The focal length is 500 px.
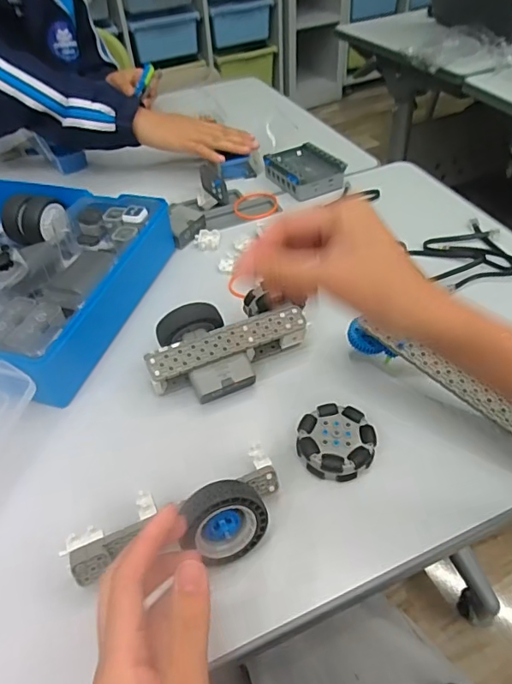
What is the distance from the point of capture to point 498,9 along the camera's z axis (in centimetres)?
101.4

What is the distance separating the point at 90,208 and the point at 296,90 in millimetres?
2087

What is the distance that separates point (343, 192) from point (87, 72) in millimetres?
696

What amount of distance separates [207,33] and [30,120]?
1.65m

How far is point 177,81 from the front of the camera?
1231 mm

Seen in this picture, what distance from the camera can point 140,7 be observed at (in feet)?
6.24

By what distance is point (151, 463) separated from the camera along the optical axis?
421 mm

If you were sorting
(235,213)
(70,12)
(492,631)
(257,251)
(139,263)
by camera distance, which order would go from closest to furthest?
(257,251) < (139,263) < (235,213) < (492,631) < (70,12)

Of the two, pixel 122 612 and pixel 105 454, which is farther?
pixel 105 454

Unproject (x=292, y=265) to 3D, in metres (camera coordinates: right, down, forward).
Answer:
(0.022, -0.047, 0.304)

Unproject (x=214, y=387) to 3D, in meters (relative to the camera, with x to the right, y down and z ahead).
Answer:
(-0.036, 0.039, 0.437)

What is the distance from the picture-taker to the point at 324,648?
0.43 meters

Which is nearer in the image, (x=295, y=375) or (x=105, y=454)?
(x=105, y=454)

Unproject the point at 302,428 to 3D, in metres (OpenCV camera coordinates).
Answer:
(0.038, 0.070, 0.405)

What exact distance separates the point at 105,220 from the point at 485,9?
996 mm

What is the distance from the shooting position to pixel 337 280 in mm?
302

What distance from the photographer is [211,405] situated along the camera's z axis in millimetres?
458

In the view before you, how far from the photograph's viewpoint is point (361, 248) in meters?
0.30

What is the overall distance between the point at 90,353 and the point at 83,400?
0.161 ft

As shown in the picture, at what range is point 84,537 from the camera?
13.25 inches

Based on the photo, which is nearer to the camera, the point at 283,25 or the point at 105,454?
the point at 105,454

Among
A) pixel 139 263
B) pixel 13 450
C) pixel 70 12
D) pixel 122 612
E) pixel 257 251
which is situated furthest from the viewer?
pixel 70 12

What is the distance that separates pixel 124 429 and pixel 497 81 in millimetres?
944
